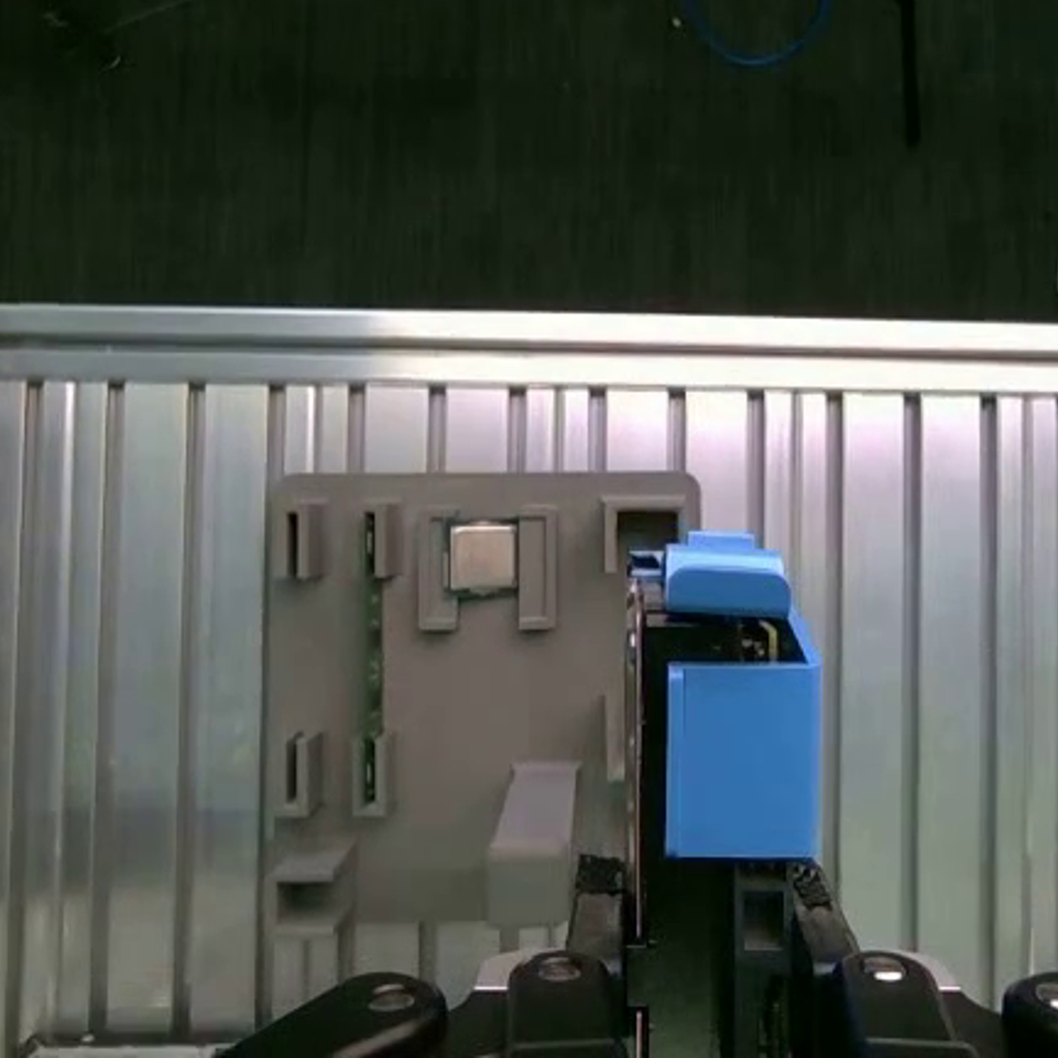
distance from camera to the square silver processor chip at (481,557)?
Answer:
roughly 18in
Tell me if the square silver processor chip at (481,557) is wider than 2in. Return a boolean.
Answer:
false
